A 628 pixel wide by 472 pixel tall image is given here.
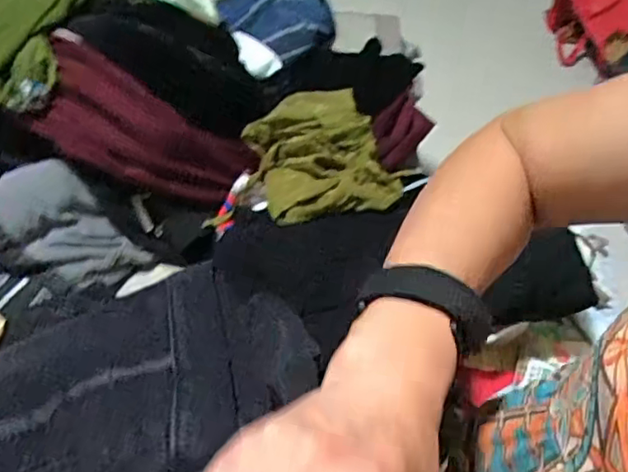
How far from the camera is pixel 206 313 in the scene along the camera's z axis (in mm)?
301

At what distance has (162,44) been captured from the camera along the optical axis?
820 mm

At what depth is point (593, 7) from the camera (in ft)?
6.949

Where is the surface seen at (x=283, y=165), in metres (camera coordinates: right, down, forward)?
(-0.043, -0.097, 0.824)

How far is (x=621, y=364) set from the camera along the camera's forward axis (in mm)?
221

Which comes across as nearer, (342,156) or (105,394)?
(105,394)

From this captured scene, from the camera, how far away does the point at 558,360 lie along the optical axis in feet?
2.988

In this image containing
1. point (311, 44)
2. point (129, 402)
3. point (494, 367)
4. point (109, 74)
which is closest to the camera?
point (129, 402)

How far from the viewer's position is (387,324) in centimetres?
26.6

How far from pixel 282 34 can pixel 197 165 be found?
36.2cm

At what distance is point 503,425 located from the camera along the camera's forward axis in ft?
0.971

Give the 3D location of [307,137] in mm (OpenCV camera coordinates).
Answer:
(-9, -137, 832)

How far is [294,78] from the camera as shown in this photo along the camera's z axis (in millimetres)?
1010

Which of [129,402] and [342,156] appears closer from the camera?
[129,402]

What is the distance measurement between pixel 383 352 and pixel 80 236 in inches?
25.31

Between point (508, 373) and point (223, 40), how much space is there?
66.8cm

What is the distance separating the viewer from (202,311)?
0.300 meters

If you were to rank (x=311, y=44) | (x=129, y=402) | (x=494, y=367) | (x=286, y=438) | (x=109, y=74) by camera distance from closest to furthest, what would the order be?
(x=286, y=438), (x=129, y=402), (x=109, y=74), (x=494, y=367), (x=311, y=44)

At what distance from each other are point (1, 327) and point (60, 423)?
51.6 centimetres

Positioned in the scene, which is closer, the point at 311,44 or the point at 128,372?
the point at 128,372

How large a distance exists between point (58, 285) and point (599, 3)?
6.969ft

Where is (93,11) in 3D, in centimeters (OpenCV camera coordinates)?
(-29.3, -29.8, 79.4)

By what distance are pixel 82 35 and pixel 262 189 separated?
31.0cm
